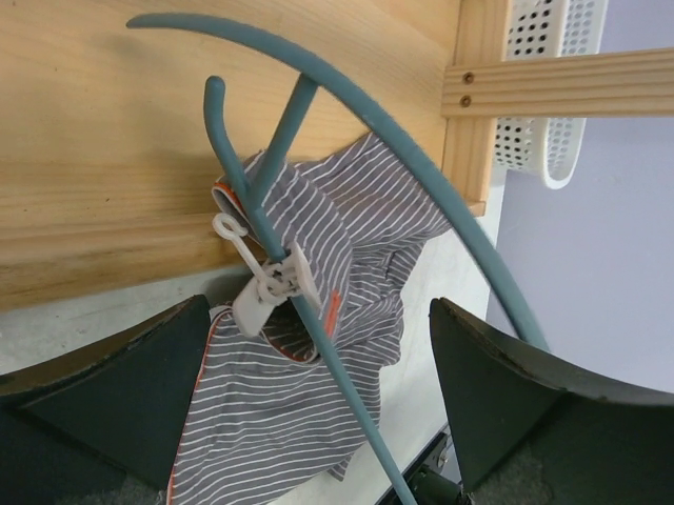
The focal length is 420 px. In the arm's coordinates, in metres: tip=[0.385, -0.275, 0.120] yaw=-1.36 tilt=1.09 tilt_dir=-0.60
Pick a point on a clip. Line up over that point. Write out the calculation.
Clip: pixel (269, 289)
Where the gripper would land: (293, 297)
Error right in the image ~ -0.005 m
Error up in the image ~ 0.003 m
Image right, in the arm's axes = (cos(yaw), sin(yaw)) = (cos(-1.36), sin(-1.36)) = (0.209, -0.978)
Image up, in the arm's axes = (-sin(yaw), cos(yaw)) = (0.978, 0.209)
Move = error right * image right + error up * image up = -0.005 * (0.209, -0.978) + 0.003 * (0.978, 0.209) = (0.002, 0.006) m
Target = tip + move = (0.385, -0.275) + (0.002, 0.006) = (0.387, -0.269) m
Distance to move = sqrt(0.002**2 + 0.006**2) = 0.006 m
Lined up before the move (within 0.02 m)? 0.006 < 0.02, so yes
